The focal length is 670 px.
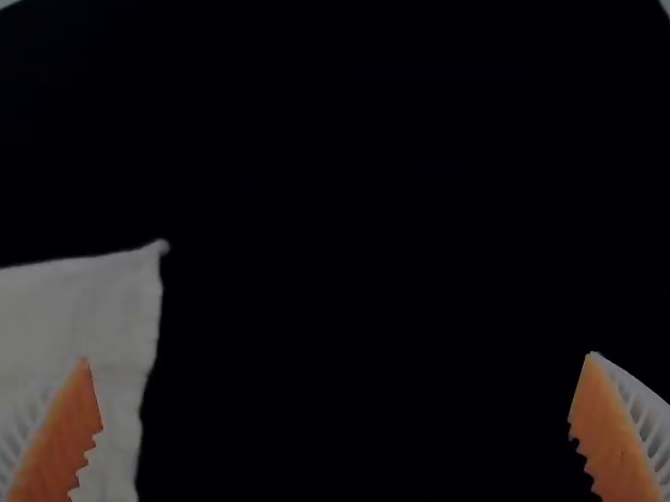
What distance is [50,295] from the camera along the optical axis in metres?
0.394

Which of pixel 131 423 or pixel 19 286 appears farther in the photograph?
pixel 19 286

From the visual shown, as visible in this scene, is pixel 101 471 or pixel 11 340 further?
pixel 11 340

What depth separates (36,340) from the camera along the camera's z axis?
37.7 cm

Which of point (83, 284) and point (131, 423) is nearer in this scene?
point (131, 423)

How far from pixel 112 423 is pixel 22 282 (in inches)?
5.60

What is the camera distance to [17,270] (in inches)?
16.39

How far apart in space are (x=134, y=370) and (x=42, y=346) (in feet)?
0.254

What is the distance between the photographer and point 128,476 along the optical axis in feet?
1.021

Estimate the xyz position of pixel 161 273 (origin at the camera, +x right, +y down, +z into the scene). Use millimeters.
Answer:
(-102, 13, 380)

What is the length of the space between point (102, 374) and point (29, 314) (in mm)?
84

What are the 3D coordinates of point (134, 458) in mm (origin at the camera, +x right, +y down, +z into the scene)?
(-104, 107, 316)

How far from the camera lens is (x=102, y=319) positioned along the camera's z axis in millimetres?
372

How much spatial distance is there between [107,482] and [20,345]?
0.122 m

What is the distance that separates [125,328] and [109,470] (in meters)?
0.085

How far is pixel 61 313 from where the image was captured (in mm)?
383

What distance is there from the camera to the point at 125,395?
1.107 ft

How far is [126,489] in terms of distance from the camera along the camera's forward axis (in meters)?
0.307

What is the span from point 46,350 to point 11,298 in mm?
61

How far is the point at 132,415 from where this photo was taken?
1.082ft

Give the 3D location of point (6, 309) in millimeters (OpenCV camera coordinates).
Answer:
(-223, 38, 399)
